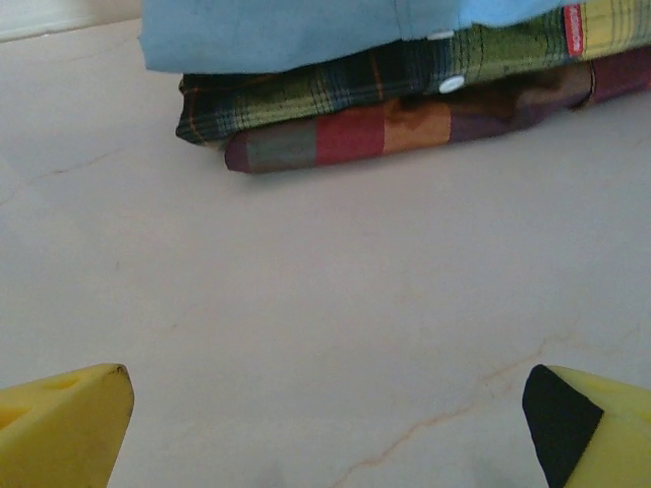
distance from camera to the plaid shirt @ column 336, row 85	0.195 meters
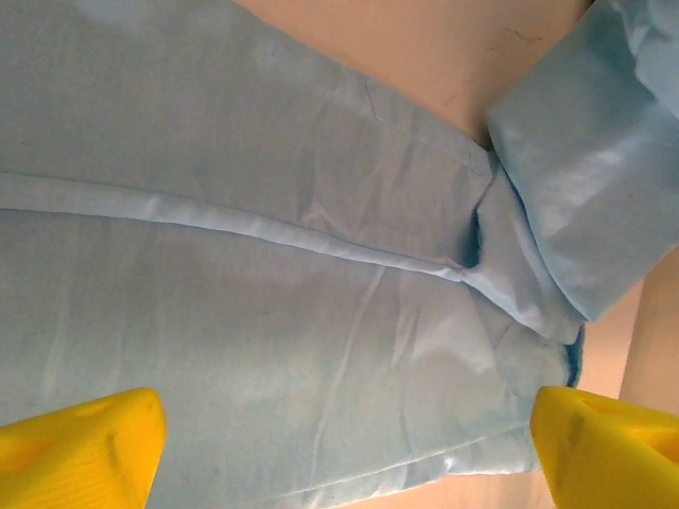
distance from camera to point column 486, row 264	0.289 meters
